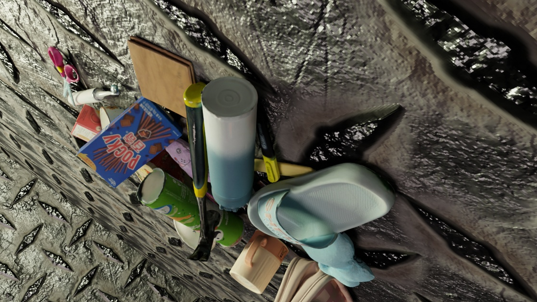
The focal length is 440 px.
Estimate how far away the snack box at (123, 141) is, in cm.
71.1
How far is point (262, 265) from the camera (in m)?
0.849
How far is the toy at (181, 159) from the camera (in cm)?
76.3
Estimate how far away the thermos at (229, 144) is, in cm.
57.4
